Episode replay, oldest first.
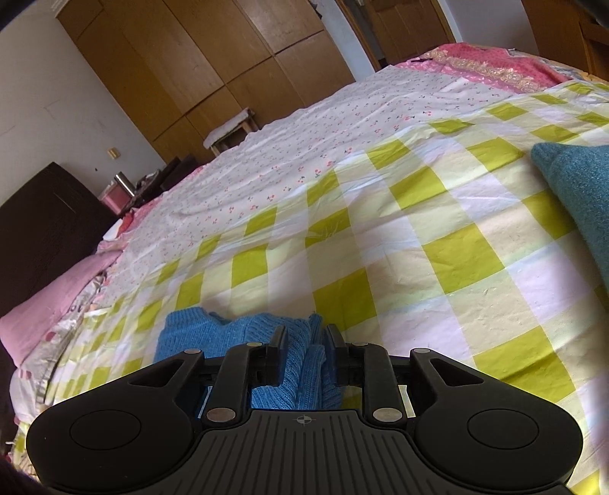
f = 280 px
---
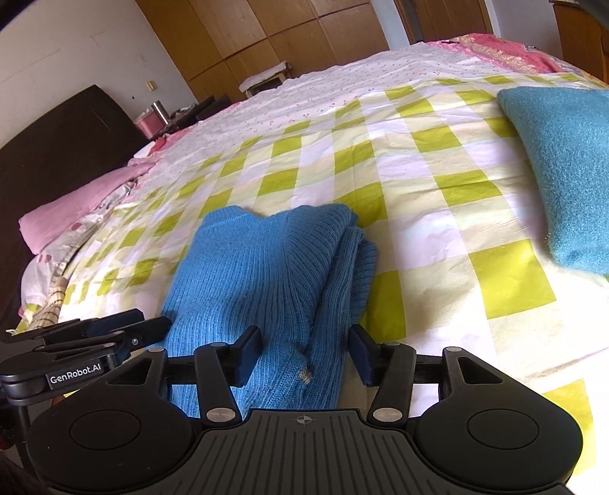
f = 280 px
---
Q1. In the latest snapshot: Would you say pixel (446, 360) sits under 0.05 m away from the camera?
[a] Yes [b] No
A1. [b] No

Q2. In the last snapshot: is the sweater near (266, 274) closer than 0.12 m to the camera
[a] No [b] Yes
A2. [a] No

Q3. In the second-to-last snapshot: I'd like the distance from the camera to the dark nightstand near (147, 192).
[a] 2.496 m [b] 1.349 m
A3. [b] 1.349 m

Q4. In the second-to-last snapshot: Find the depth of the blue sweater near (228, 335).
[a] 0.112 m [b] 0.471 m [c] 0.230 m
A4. [c] 0.230 m

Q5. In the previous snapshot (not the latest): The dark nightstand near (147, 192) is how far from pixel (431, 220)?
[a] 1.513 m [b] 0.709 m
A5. [a] 1.513 m

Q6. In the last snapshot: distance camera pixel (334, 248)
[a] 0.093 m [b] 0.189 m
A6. [b] 0.189 m

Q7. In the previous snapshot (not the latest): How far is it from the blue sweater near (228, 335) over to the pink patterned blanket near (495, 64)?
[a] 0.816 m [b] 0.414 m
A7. [a] 0.816 m

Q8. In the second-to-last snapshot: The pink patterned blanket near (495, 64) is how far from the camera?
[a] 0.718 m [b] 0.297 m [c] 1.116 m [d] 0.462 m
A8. [d] 0.462 m

